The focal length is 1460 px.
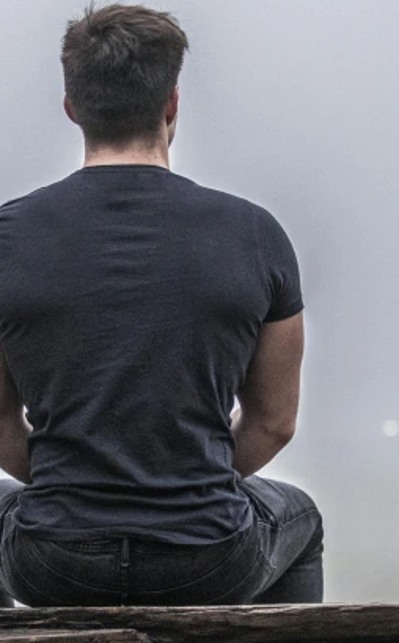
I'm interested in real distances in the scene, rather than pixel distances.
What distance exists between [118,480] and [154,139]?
84 centimetres

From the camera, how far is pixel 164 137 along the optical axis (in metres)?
3.61

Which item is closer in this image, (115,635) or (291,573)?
(115,635)

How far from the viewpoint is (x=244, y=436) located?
3735mm

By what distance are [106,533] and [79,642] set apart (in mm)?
261

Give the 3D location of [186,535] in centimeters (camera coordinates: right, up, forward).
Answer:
(-3, -50, 338)

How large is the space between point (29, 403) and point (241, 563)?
0.64 meters

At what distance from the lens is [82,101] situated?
3.56 m

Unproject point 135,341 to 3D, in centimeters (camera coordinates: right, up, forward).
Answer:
(-15, -5, 338)

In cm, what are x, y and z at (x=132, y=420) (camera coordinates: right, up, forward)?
(-16, -23, 338)

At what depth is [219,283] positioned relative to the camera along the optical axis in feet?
11.2

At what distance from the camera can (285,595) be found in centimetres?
384

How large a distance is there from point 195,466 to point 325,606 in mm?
444

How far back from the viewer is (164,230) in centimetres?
344

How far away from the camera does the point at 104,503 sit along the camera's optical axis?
11.1ft

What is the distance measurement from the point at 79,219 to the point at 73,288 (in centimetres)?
17

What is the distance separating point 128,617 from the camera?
3265mm

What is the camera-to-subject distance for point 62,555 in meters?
3.37

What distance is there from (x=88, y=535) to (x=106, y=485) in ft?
0.40
